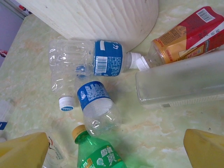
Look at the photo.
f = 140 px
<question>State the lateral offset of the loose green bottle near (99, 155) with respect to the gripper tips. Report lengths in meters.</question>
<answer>Approximately 0.020 m left.</answer>
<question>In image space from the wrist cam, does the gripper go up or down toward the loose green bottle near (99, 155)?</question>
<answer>Move the hand down.</answer>
